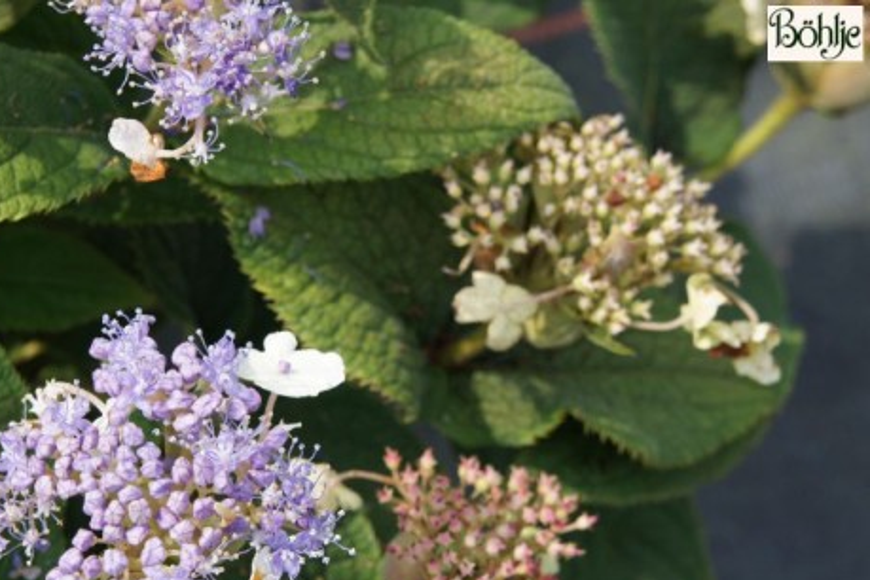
the cream-colored flower cluster located at (596,245) camera range: 62.3 cm
the white petal located at (290,368) depth estimate: 55.8 cm
more distant of point (351,237) / point (683,67): Point (683,67)
the pink flower bud cluster located at (474,552)/point (342,431) farther from lens: Point (342,431)
estimated depth of point (601,209): 62.4 cm
the white petal located at (290,368) to the cream-colored flower cluster located at (596,245) straight line: 10.7 cm
the green leaf located at (395,105) observed depth: 62.7 cm
